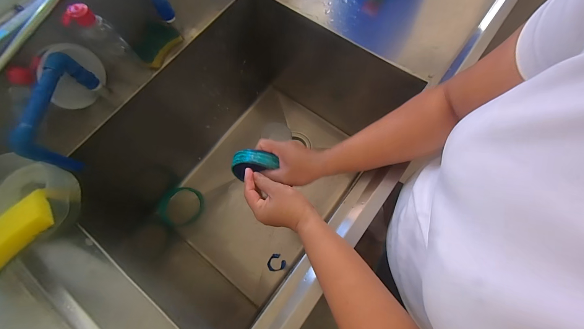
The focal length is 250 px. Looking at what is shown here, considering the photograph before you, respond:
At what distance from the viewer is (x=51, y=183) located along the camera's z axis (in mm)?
444

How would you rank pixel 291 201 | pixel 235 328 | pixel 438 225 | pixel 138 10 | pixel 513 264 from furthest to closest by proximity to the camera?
pixel 235 328
pixel 138 10
pixel 291 201
pixel 438 225
pixel 513 264

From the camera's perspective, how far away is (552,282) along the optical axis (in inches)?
5.51

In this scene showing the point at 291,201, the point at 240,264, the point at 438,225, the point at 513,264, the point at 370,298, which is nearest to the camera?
the point at 513,264

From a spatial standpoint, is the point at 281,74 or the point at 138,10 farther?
the point at 281,74

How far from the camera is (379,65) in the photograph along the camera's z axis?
21.44 inches

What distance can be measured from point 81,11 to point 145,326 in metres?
0.48

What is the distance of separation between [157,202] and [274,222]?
59.8cm

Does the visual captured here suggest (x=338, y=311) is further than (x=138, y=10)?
No

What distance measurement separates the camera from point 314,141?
911 mm

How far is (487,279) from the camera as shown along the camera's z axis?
0.17 meters

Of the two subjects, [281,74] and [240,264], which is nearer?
[281,74]

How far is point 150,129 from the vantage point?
909 millimetres

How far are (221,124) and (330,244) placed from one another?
82.2 centimetres

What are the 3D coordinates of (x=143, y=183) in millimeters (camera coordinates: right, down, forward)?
(-487, 64, 839)

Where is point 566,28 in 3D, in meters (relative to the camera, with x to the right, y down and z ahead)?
(0.205, -0.101, 0.190)

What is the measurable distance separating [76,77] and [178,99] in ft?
1.59

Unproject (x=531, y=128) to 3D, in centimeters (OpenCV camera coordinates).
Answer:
(16.6, -2.5, 17.7)

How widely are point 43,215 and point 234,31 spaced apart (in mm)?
652

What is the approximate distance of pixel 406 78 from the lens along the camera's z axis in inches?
20.53

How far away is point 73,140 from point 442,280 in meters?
0.68

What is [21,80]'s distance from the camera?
1.313 ft

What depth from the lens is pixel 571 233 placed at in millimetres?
143
